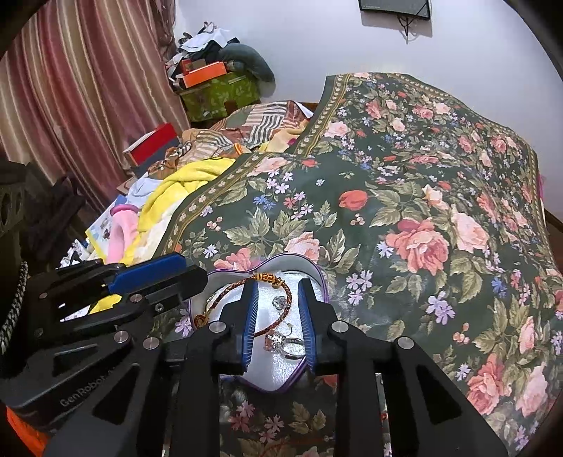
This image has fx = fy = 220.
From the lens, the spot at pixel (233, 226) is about 21.6 cm away.
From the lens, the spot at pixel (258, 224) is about 21.6 cm away.
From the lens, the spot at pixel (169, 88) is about 120.3 cm away.
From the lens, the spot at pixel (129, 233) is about 44.2 cm away.
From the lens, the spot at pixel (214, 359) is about 6.5 cm away.
